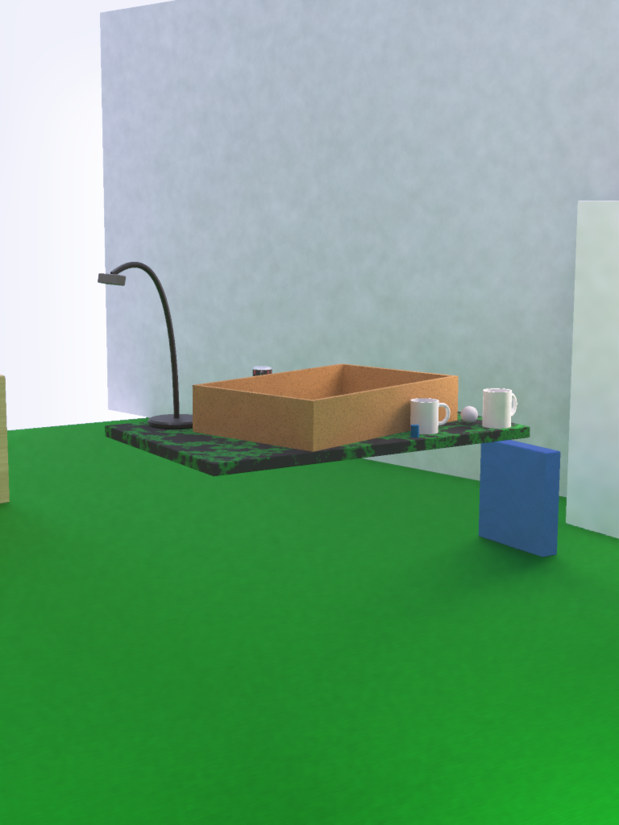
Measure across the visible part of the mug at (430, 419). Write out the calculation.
Actual size ≈ 8.8 cm
Edge pixels: (430, 399), (430, 433)
Size in pixels = 433 - 399 = 34 px
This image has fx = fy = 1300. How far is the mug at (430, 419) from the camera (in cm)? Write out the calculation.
Distance = focal length * actual size / size in pixels = 1300 * 8.8 / 34 = 336.5 cm
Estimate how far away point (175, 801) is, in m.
2.933
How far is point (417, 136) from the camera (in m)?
6.387
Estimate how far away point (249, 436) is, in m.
3.164
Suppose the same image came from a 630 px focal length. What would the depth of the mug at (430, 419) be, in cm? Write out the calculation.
Distance = focal length * actual size / size in pixels = 630 * 8.8 / 34 = 163.1 cm
